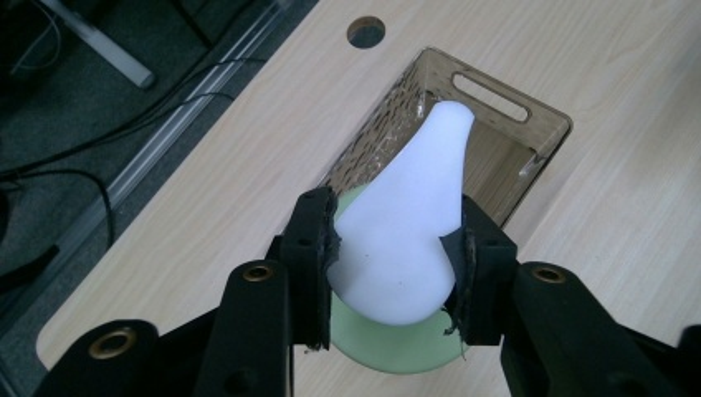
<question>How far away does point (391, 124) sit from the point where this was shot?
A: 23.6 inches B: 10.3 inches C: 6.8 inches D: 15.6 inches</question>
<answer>D</answer>
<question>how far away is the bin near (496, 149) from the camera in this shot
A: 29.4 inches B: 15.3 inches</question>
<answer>B</answer>
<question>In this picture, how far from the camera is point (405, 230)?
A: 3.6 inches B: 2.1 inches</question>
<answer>A</answer>
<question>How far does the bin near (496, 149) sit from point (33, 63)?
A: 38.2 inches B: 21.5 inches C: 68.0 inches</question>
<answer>C</answer>
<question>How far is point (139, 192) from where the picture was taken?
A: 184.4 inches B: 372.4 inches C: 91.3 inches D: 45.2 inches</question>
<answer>D</answer>
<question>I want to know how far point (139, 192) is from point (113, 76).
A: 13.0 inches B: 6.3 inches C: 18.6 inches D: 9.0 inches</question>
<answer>C</answer>
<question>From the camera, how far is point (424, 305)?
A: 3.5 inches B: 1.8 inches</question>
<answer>A</answer>
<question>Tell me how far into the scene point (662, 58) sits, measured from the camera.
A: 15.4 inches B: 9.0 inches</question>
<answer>A</answer>
